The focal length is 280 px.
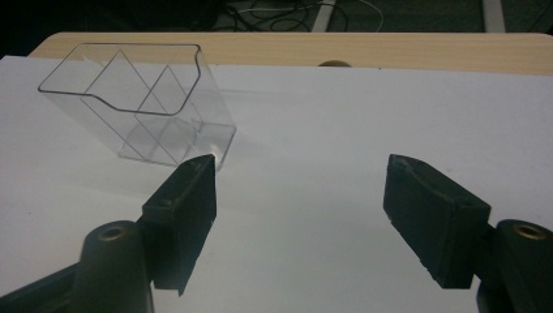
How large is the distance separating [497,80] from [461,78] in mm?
32

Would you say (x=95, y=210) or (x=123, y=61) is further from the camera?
(x=95, y=210)

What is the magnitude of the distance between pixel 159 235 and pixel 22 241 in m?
0.303

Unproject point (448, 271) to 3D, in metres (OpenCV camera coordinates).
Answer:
(0.043, 0.029, 0.070)

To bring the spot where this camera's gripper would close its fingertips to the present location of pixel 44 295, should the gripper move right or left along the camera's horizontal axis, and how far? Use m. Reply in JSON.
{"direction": "left", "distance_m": 0.054}

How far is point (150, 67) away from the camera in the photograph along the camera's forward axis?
0.247 metres

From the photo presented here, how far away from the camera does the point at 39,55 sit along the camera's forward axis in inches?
19.83

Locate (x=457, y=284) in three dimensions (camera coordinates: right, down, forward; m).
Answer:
(0.046, 0.033, 0.071)

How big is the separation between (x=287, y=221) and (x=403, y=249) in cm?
9.1

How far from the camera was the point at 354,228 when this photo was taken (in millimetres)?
226

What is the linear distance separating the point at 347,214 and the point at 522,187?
137mm

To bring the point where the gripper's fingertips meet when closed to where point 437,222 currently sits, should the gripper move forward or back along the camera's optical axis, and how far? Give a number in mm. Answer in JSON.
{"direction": "back", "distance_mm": 41}

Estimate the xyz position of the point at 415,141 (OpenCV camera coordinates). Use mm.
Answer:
(128, -13, 259)

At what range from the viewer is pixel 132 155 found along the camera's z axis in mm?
292

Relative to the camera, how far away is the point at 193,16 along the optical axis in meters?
1.552

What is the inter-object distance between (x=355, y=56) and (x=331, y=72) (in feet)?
0.202

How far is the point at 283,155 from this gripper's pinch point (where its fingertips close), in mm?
163

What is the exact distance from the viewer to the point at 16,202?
0.300m

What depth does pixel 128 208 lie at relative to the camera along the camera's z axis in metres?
0.273

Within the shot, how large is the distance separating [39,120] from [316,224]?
384 millimetres

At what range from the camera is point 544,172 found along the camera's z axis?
224 millimetres

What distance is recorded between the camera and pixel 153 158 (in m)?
0.286

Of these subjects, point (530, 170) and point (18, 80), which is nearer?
point (530, 170)

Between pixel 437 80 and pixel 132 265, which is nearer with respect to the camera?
pixel 132 265

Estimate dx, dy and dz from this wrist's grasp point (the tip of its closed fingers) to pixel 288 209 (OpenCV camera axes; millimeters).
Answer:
(2, 39, 132)

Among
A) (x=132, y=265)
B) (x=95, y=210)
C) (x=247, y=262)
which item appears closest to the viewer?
(x=132, y=265)

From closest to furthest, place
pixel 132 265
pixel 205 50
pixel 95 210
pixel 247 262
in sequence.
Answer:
pixel 132 265 → pixel 247 262 → pixel 95 210 → pixel 205 50
